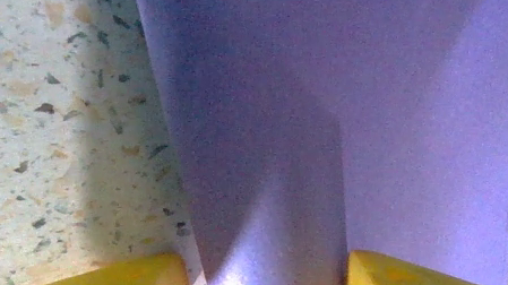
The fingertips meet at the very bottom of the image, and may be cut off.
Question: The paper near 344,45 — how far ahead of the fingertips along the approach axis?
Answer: approximately 0.5 inches

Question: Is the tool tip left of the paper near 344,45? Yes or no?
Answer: yes

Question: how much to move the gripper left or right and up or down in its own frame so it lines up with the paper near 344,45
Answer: 0.6 inches to the right and 1.8 inches up

